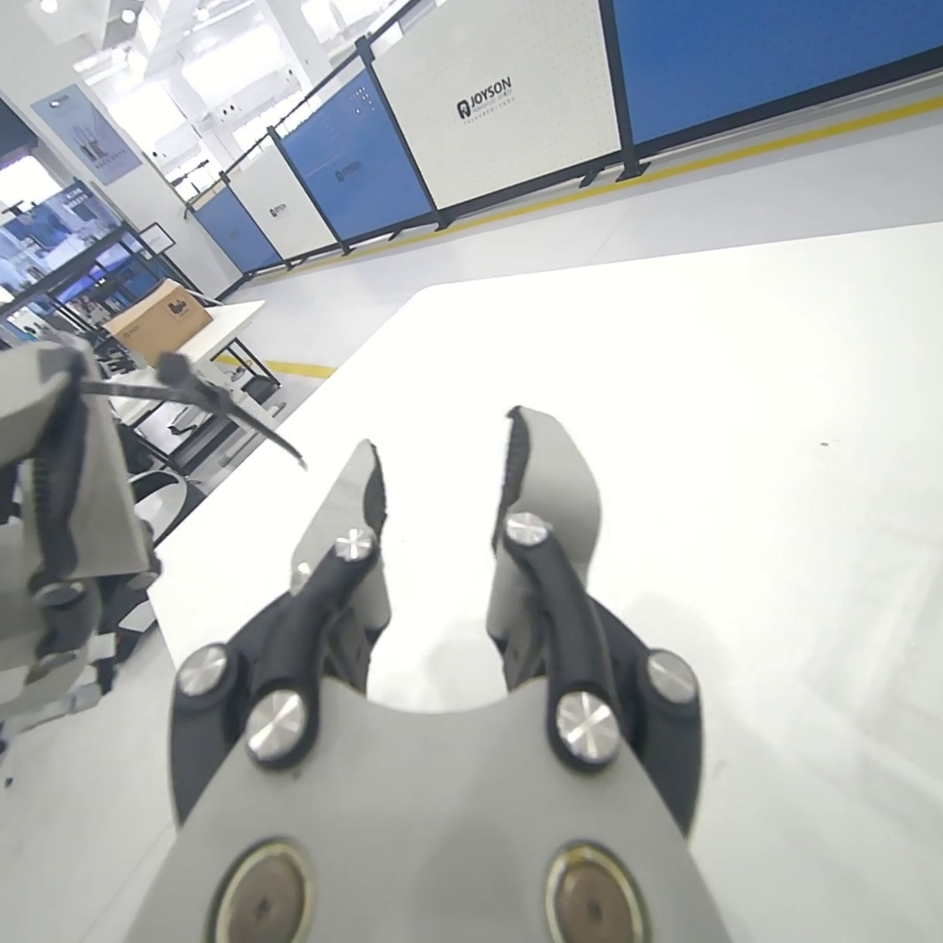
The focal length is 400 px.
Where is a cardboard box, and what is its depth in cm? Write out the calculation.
Location: (156, 325)
Edges: (127, 347), (194, 296)
Apparent size = sqrt((194 - 127)**2 + (347 - 296)**2) = 84 px
Real size ~ 30.0 cm
Distance from the camera = focal length * real size / apparent size = 400 * 30.0 / 84 = 142.9 cm
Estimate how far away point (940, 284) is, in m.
0.251
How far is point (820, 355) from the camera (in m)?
0.259
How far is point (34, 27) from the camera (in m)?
3.033
